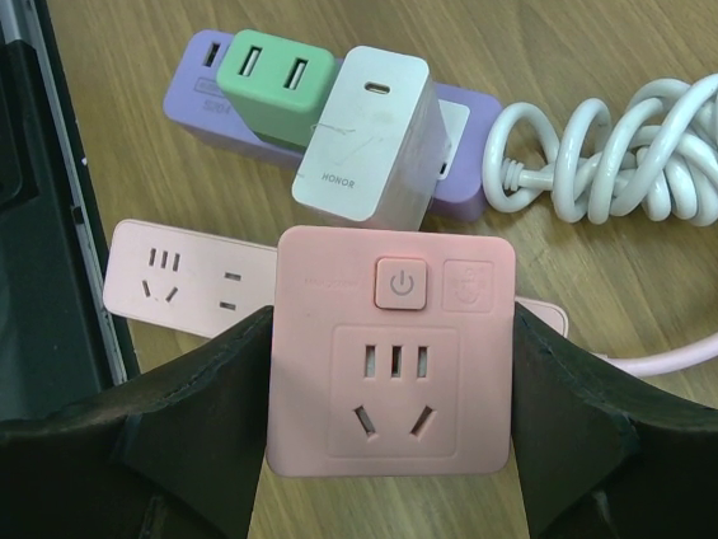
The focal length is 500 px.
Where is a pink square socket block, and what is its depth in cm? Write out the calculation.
Position in the image: (394, 322)
Edge pixels: (387, 474), (396, 232)
Size in the image = sqrt((396 - 387)**2 + (474 - 232)**2) = 242 px
True size ~ 5.7 cm
Distance = focal length * true size / size in the image = 500 * 5.7 / 242 = 11.8 cm
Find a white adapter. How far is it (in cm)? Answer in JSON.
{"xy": [376, 151], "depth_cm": 15.2}
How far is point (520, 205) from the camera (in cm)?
21.6
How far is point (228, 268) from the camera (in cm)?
21.4
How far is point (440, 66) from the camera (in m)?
0.249
